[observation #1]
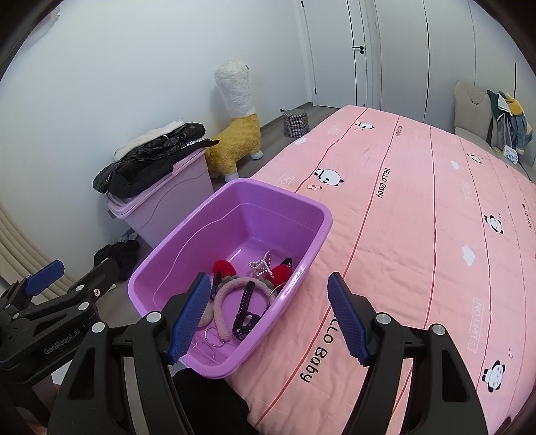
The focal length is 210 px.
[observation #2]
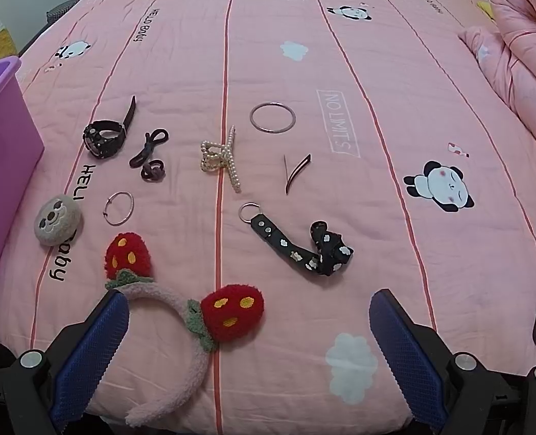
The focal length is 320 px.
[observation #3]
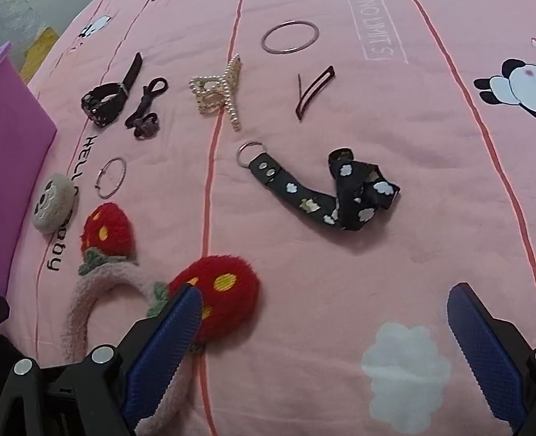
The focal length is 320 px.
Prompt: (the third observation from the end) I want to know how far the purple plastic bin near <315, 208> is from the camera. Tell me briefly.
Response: Looks like 392 mm.

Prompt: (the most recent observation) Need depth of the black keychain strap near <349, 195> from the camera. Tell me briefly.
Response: It's 201 mm away.

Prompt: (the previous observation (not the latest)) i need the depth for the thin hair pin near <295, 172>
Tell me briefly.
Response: About 427 mm.

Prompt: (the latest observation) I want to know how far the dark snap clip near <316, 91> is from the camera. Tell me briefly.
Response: It's about 294 mm away.

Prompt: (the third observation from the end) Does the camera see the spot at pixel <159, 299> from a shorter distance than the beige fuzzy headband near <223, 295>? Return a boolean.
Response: True

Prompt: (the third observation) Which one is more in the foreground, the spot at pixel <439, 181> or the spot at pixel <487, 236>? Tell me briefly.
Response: The spot at pixel <487, 236> is closer.

